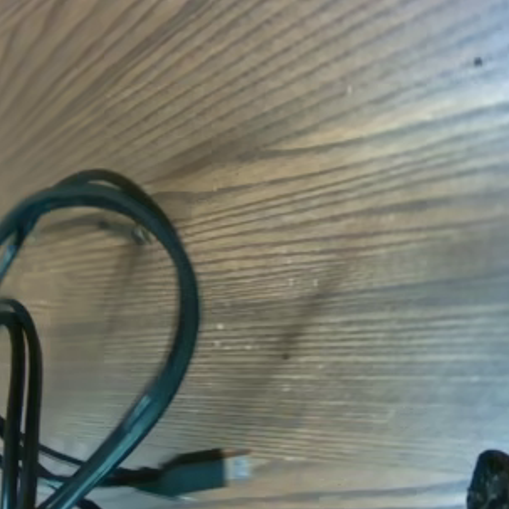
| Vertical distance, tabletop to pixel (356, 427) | 0.0 cm |
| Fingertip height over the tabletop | 16.7 cm |
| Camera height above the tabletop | 23.2 cm |
